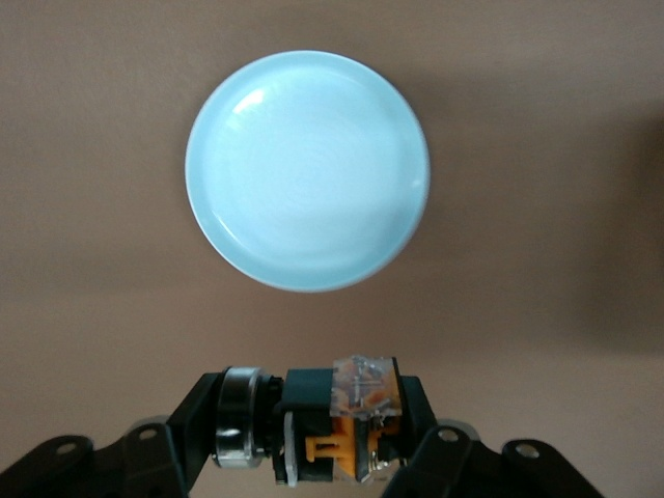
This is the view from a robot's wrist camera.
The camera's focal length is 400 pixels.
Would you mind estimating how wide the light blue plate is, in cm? 18.5 centimeters
